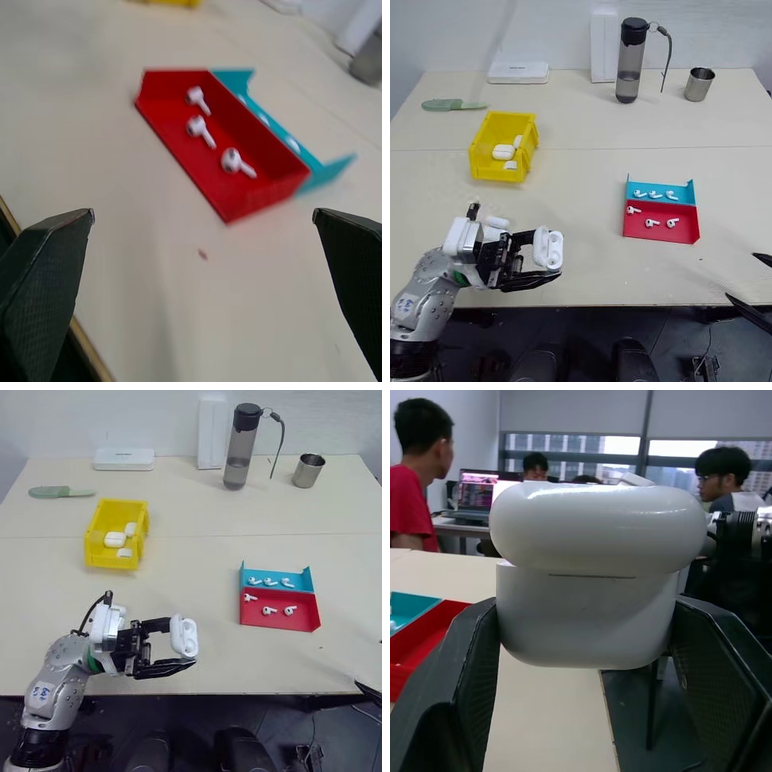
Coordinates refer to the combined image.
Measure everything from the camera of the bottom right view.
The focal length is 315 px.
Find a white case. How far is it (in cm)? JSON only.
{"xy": [596, 582], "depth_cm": 8.3}
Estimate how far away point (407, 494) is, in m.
0.965
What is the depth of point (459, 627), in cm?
7.7
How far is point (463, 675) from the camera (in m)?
0.062
